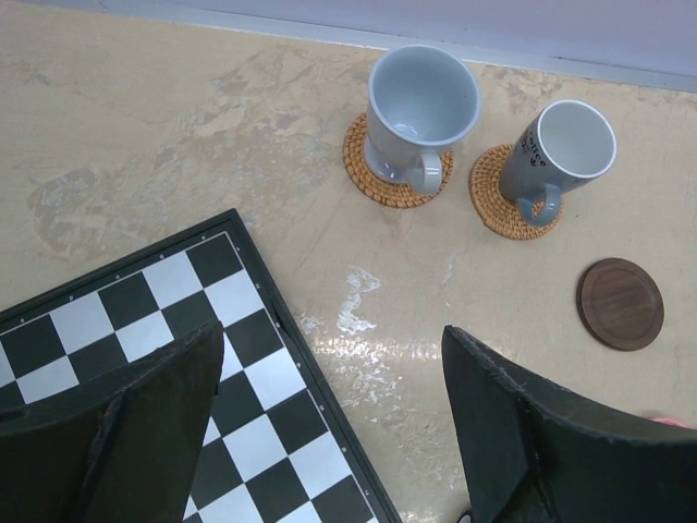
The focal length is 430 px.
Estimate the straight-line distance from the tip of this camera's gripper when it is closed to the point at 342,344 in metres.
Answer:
0.217

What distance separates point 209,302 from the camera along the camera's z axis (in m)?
0.333

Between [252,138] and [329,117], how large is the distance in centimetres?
7.8

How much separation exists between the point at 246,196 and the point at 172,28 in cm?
19.0

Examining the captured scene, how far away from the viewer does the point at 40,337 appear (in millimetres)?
309

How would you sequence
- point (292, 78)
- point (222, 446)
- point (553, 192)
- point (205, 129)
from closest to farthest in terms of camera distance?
point (222, 446) < point (553, 192) < point (205, 129) < point (292, 78)

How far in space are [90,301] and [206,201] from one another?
12.1 centimetres

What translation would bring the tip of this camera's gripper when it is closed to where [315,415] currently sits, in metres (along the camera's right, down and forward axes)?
(-0.023, 0.091, 0.177)

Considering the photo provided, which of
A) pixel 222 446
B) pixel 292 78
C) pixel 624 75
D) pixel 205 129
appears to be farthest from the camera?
pixel 624 75

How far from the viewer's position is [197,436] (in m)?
0.122

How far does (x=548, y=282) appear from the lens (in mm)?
404

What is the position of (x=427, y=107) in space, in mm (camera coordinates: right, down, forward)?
(62, -135, 362)

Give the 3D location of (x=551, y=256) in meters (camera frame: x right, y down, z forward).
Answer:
(0.191, -0.008, 0.411)

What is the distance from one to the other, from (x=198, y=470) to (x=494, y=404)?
279 millimetres

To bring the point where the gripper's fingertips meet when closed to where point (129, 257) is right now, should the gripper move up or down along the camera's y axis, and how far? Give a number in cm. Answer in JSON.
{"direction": "up", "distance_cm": 3.0}

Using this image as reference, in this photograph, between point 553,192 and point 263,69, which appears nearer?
point 553,192

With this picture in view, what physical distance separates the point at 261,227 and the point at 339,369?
0.462ft

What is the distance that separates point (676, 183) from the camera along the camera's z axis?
455 mm

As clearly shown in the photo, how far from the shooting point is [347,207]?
392mm

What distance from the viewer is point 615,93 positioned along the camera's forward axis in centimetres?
47.3

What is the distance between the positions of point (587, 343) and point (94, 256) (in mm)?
444

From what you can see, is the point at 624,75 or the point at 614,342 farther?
the point at 624,75

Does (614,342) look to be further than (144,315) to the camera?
Yes

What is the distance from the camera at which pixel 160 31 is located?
16.06 inches

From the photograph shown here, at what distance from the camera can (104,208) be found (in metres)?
0.359

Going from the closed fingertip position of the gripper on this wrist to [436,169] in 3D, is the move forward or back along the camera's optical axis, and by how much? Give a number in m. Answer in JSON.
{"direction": "forward", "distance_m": 0.161}

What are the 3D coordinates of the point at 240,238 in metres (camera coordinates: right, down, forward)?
(-0.095, -0.022, 0.349)
